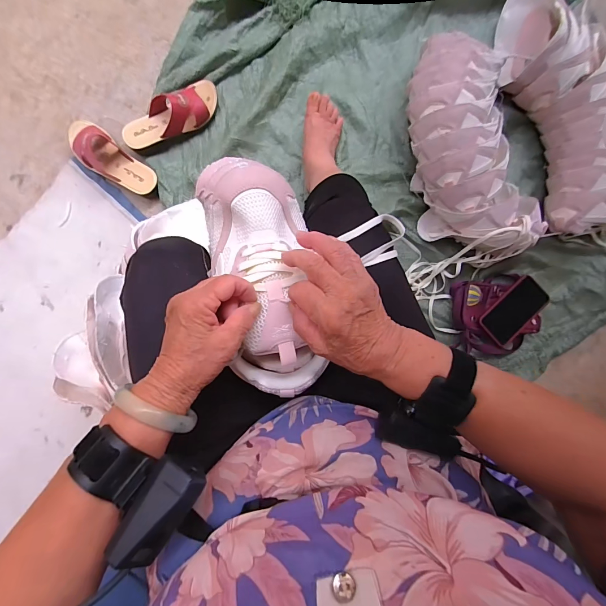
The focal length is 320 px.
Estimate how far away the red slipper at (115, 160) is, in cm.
70.9
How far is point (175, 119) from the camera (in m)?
0.674
